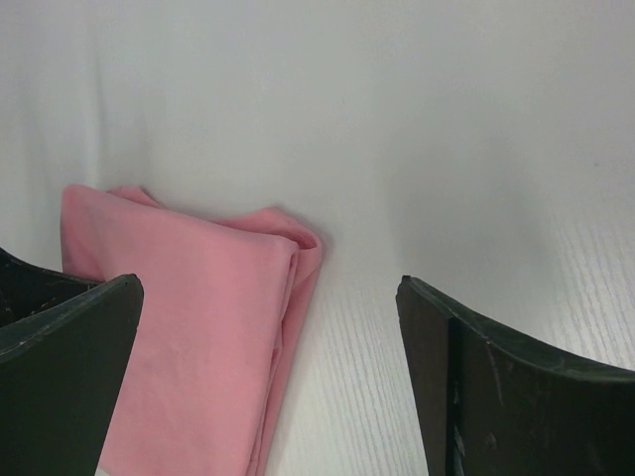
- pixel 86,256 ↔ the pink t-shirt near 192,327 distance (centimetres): 12.5
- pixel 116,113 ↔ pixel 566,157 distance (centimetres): 34.9
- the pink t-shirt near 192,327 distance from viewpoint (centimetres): 29.8
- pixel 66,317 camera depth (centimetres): 9.7
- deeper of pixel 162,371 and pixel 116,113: pixel 116,113
